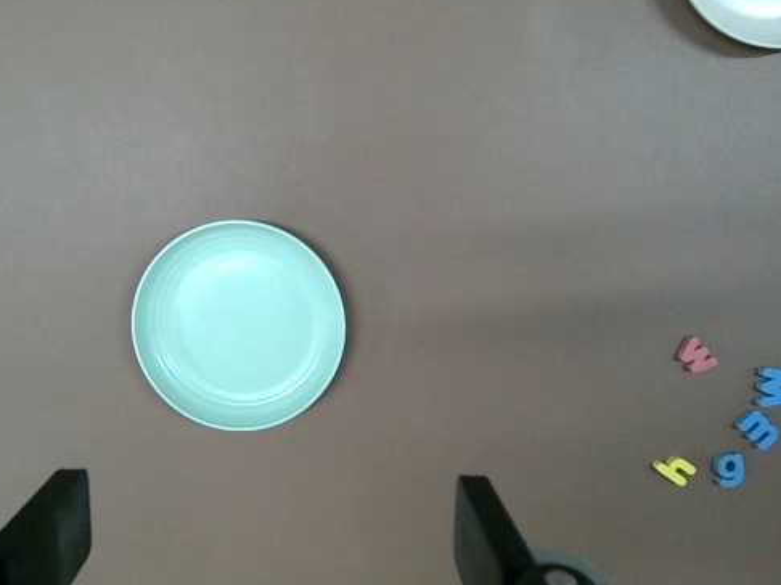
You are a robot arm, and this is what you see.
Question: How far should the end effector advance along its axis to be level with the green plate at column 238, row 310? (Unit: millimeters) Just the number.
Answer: 436

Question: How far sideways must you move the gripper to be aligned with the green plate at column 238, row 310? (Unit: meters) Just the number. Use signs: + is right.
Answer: -0.063

